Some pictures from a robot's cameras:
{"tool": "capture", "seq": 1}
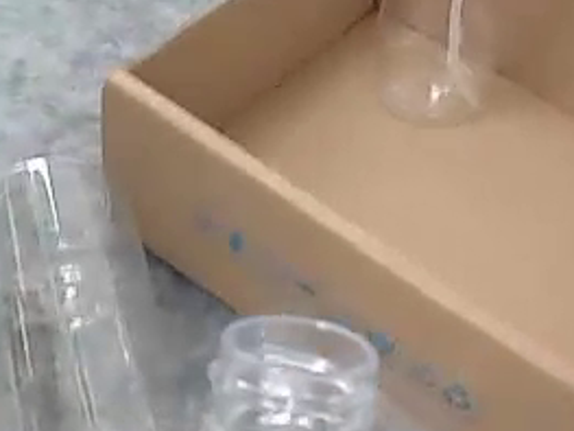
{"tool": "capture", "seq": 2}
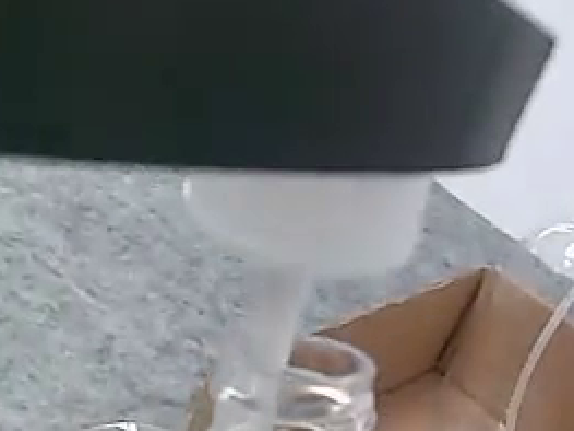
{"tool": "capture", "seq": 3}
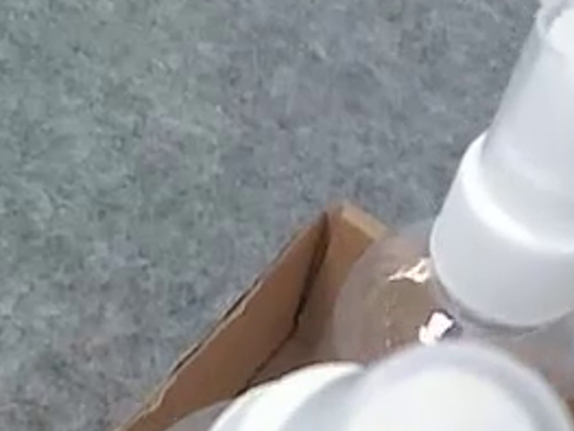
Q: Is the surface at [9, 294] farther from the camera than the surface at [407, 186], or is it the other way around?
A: surface at [407, 186]
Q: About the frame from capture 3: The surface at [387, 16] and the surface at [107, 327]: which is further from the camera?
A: surface at [387, 16]
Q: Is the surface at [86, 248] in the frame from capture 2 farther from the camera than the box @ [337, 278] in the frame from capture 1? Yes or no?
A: yes
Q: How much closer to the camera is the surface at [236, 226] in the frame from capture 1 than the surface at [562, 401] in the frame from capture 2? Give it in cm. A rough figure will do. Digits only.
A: 6
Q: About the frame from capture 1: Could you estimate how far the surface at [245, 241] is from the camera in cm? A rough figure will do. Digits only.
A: 30
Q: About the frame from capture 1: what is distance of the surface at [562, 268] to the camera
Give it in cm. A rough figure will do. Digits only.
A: 37
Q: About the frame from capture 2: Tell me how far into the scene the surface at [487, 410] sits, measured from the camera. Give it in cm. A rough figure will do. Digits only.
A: 36
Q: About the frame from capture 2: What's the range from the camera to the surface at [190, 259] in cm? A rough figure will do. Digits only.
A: 39
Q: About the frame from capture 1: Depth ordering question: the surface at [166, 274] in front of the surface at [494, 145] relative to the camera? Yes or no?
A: yes
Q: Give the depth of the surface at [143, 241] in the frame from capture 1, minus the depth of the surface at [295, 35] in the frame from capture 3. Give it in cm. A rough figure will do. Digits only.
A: -8
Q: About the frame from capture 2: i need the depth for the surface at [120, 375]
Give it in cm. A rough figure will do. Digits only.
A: 32
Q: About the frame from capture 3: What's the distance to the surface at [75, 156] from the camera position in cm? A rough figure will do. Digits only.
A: 35
